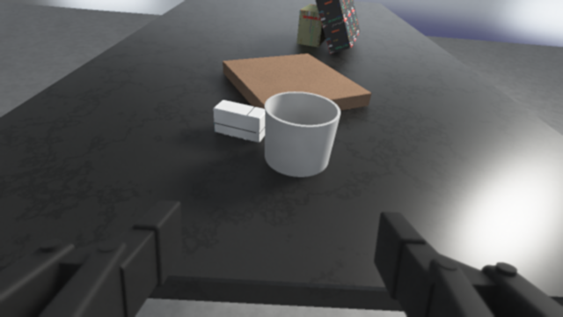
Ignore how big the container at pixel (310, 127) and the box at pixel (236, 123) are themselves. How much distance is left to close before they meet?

12 mm

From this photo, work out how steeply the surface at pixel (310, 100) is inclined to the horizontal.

88°

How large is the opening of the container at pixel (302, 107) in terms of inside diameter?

71 mm

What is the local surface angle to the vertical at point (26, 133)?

90°

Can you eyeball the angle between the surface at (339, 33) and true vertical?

0°

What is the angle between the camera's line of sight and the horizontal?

36°

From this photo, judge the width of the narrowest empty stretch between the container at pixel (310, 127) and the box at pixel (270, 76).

41 mm

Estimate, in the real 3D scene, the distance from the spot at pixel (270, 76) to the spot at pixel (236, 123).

152 mm

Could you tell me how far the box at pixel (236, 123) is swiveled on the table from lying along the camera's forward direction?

75°

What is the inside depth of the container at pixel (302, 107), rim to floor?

53 mm

